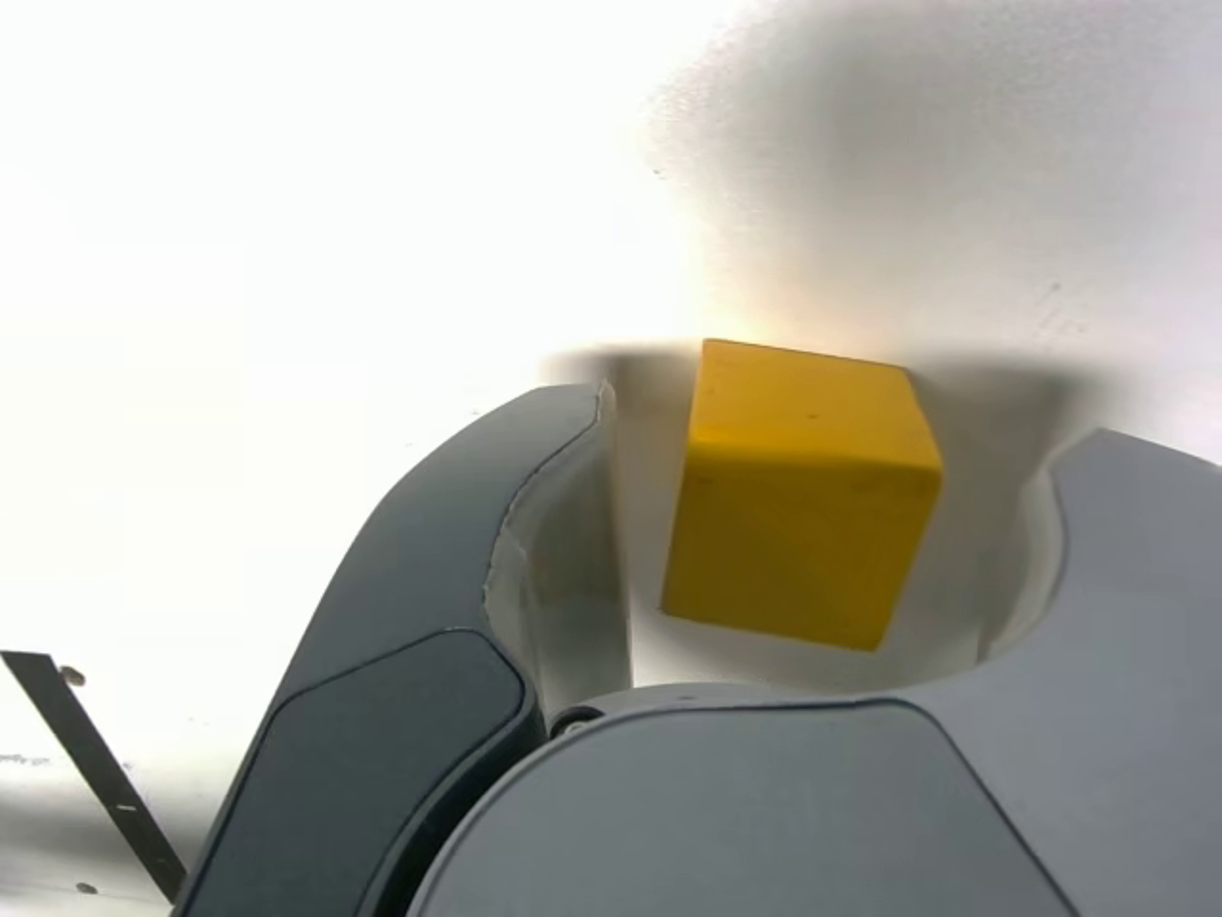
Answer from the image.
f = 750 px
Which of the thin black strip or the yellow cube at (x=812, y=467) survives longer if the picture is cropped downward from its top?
the thin black strip
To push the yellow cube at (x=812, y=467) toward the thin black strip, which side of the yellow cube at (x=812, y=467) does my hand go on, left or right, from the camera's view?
right
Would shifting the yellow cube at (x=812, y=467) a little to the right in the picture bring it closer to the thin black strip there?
no
